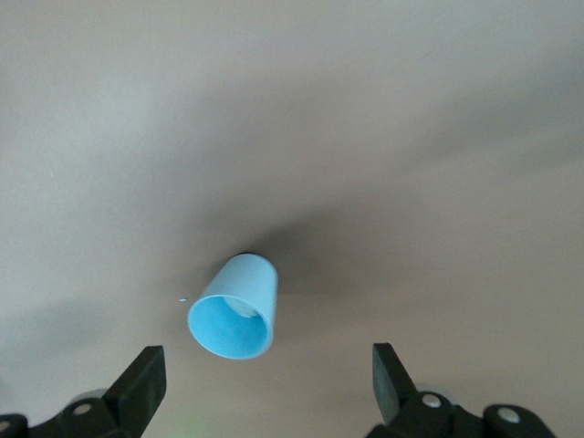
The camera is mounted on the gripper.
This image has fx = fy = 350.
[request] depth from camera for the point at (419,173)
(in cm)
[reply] About 30.5 cm
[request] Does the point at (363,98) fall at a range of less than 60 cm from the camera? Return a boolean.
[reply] True
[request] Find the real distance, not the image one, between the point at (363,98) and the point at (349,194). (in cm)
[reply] About 8.5 cm
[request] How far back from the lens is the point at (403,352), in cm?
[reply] About 40.6 cm
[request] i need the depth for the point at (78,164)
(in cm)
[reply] About 35.2 cm
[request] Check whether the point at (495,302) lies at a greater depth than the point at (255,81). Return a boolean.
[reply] True
